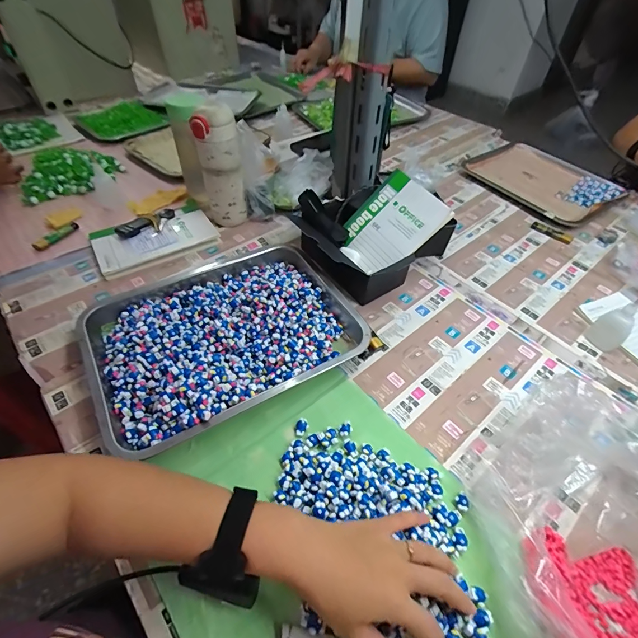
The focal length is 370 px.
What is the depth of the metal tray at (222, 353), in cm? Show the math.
Opposite edges: (100, 433), (354, 309)
Actual size ≈ 40.5 cm
Size in the image = √((354 − 100)² + (433 − 309)²) = 283 px
Distance = focal length × actual size / size in the image = 370 × 40.5 / 283 = 53.0 cm
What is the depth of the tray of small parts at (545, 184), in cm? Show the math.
Opposite edges: (463, 167), (628, 192)
Actual size ≈ 40.7 cm
Size in the image = √((628 − 463)² + (192 − 167)²) = 167 px
Distance = focal length × actual size / size in the image = 370 × 40.7 / 167 = 90.2 cm
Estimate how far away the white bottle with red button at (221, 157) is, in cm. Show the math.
Opposite edges: (209, 102), (237, 225)
Actual size ≈ 23.3 cm
Size in the image = √((237 − 209)² + (225 − 102)²) = 126 px
Distance = focal length × actual size / size in the image = 370 × 23.3 / 126 = 68.4 cm
